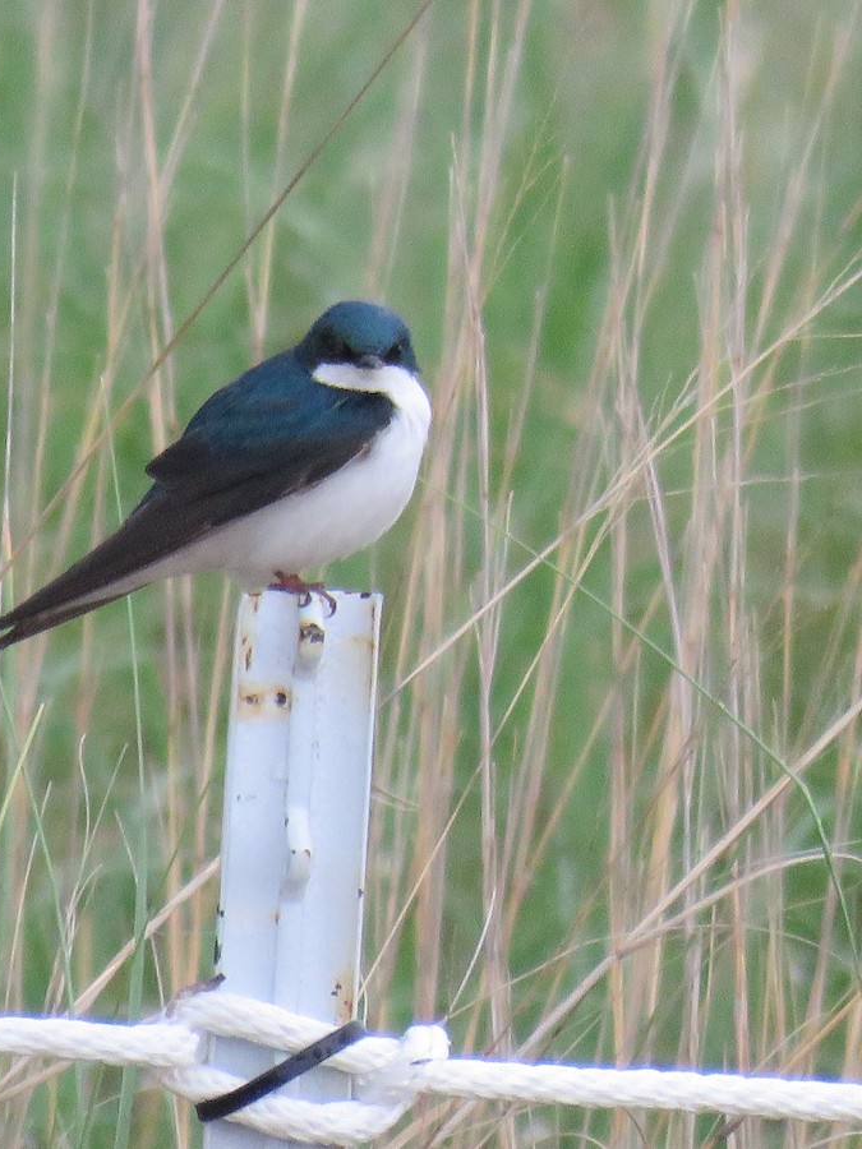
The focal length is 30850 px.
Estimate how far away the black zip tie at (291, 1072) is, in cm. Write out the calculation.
Endpoints: (198, 1117), (365, 1028)
Physical size ≈ 4.9 cm
Size in pixels = sqrt((365 - 198)^2 + (1117 - 1028)^2) = 189 px
Depth = focal length * physical size / size in pixels = 30850 * 4.9 / 189 = 799.8 cm
